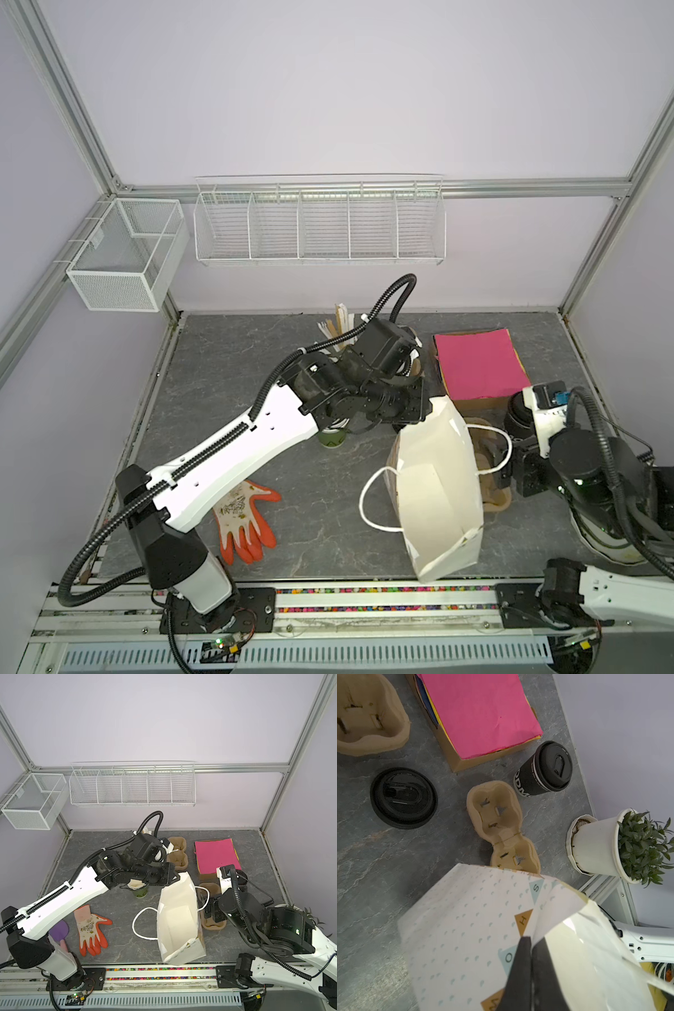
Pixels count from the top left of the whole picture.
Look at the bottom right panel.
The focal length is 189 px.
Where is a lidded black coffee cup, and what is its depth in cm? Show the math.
Location: (546, 770)
Edges: (528, 758), (562, 789)
Span in the image = √((562 - 528)² + (789 - 758)²) = 46 px
Physical span ≈ 8.6 cm
Distance from the camera = focal length × physical span / span in the image = 189 × 8.6 / 46 = 35.3 cm
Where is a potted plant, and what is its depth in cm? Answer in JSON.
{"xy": [619, 844], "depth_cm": 41.2}
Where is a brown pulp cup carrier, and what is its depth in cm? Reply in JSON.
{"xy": [502, 825], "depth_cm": 37.2}
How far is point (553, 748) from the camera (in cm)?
34.8
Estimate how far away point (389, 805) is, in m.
0.272
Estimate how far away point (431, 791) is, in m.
0.304
